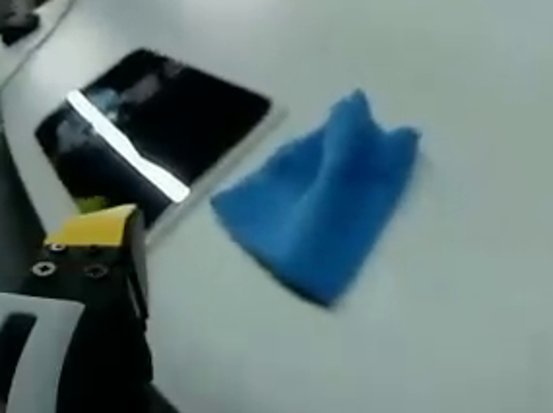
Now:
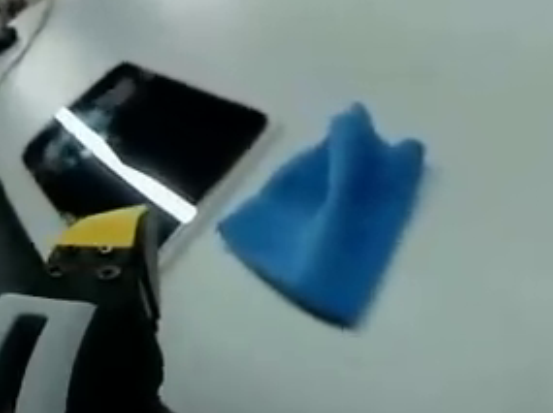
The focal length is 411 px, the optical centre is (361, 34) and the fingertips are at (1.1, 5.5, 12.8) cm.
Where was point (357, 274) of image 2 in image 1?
[343, 255]
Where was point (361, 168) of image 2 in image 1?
[355, 152]
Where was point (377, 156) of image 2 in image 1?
[372, 141]
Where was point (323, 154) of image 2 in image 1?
[318, 137]
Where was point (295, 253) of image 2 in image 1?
[284, 231]
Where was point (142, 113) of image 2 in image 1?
[152, 95]
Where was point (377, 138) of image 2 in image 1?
[373, 124]
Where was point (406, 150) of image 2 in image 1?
[401, 137]
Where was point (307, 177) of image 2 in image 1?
[302, 159]
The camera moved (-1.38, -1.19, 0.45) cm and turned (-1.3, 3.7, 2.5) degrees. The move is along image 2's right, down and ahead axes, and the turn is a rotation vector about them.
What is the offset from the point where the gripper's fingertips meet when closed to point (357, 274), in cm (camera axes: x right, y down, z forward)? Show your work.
Same point in image 1: (343, 255)
Lens distortion: noticeable, but triangulation still works here
Without the rotation = (343, 255) rotated by (1.3, -3.7, -2.5) degrees = (326, 245)
Disparity in x = 326 - 357 = -31 px
Pixels from centre = 326 - 361 = -35 px
Depth = (focal length * move right - pixels from centre * move ahead) / disparity = (411 * (-1.38) - (-35) * 0.45) / (-31) = (-567.18 - (-15.75)) / (-31) = -551.43 / (-31) = 17.8 cm
Right of the camera: about -0.2 cm
Down from the camera: about 11.8 cm
Offset = (right, down, depth) - fingertips = (-0.2, 11.8, 17.8) - (1.1, 5.5, 12.8) = (-1.3, 6.3, 5.0) cm
Between the fingers? no
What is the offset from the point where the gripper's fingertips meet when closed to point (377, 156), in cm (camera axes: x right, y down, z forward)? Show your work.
Same point in image 1: (372, 141)
Lens distortion: small
Without the rotation = (372, 141) rotated by (1.3, -3.7, -2.5) degrees = (350, 131)
Disparity in x = 350 - 377 = -27 px
Pixels from centre = 350 - 361 = -11 px
Depth = (focal length * move right - pixels from centre * move ahead) / disparity = (411 * (-1.38) - (-11) * 0.45) / (-27) = (-567.18 - (-4.95)) / (-27) = -562.23 / (-27) = 20.8 cm
Right of the camera = (x - centre x) * depth / focal length = (377 - 361) * 20.8 / 411 = 0.8 cm
Down from the camera = (y - centre y) * depth / focal length = (156 - 34) * 20.8 / 411 = 6.2 cm
Offset = (right, down, depth) - fingertips = (0.8, 6.2, 20.8) - (1.1, 5.5, 12.8) = (-0.3, 0.7, 8.0) cm
Between the fingers? no
